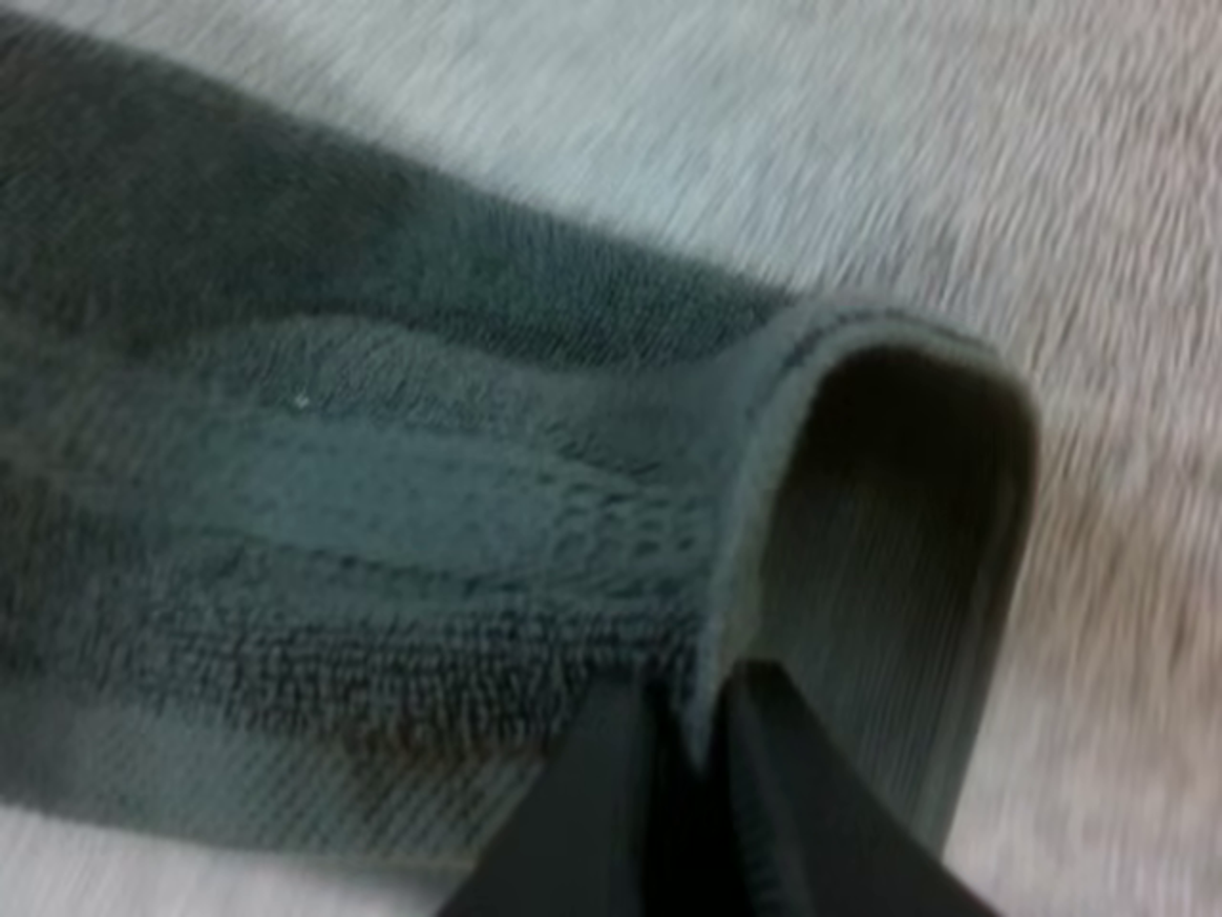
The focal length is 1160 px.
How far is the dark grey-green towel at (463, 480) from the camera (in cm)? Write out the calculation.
Physical span ≈ 7.9 cm
Endpoints: (375, 857), (527, 209)
Span in the image = √((527 - 375)² + (857 - 209)²) = 666 px
Depth = focal length · physical span / span in the image = 1160 · 7.9 / 666 = 13.8 cm
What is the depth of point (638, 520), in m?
0.119
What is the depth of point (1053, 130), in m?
0.151
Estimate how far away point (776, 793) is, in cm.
6.9
